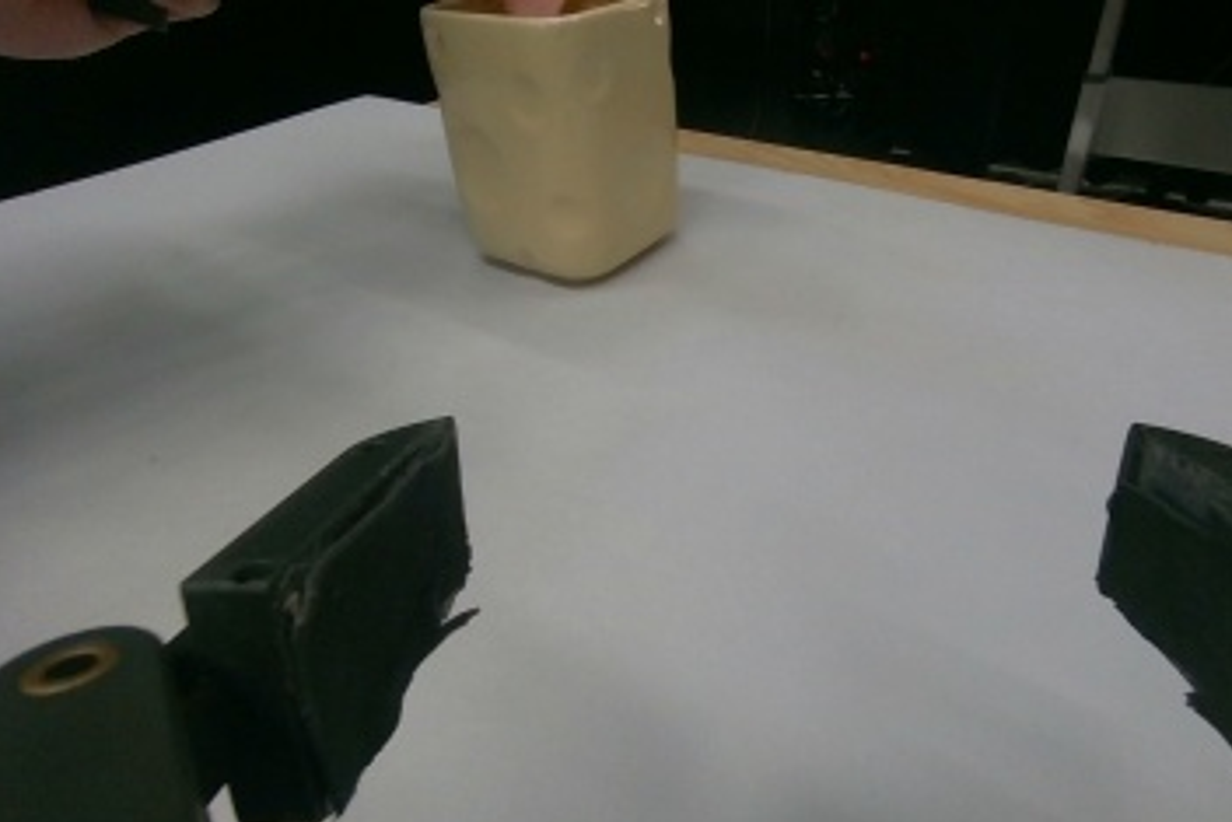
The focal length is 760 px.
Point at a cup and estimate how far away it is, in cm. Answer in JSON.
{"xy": [554, 85], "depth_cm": 28.6}
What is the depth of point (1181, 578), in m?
0.079
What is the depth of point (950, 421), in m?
0.257
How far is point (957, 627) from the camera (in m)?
0.192
